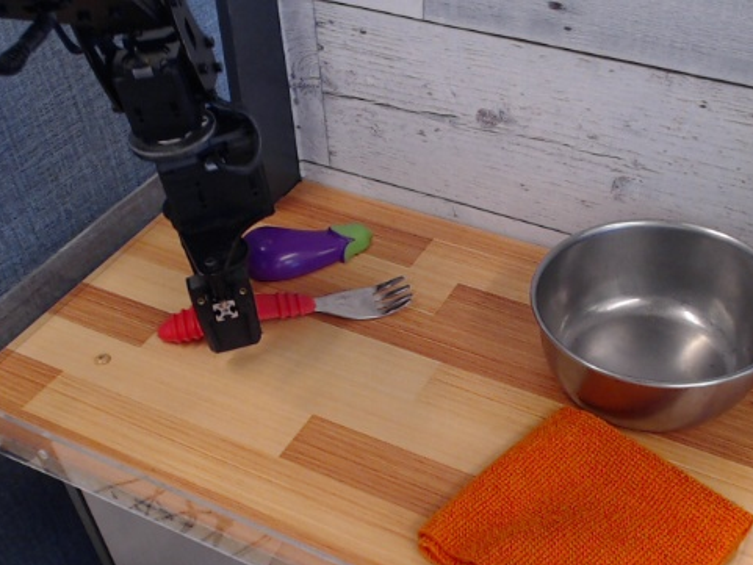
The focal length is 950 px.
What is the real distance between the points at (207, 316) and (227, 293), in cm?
2.0
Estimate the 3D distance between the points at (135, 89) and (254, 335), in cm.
13.2
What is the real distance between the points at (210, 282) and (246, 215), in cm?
4.1
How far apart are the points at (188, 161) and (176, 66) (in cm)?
4.4
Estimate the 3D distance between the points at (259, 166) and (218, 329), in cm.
8.6
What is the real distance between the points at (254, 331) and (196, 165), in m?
0.088
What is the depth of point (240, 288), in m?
0.450
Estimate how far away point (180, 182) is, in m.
0.432
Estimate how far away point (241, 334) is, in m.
0.482
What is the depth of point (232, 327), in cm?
47.8
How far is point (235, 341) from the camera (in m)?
0.485
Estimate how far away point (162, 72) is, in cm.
39.5
